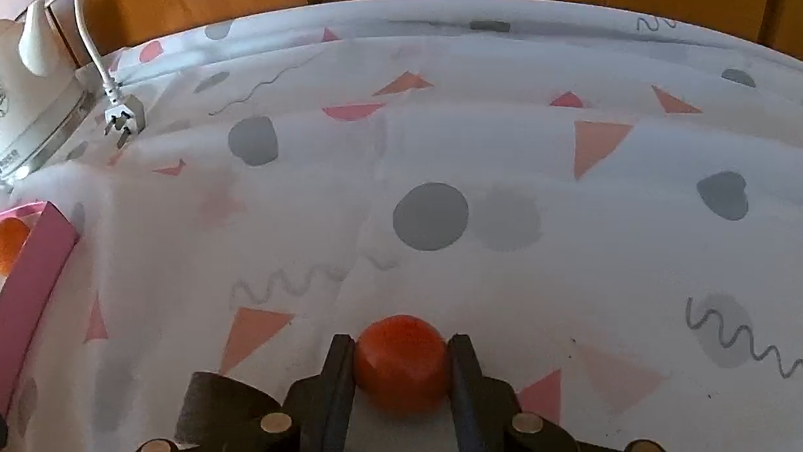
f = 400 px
the small red-orange fruit depth estimate:
10.7 centimetres
required jaw opening for the small red-orange fruit:
2.6 centimetres
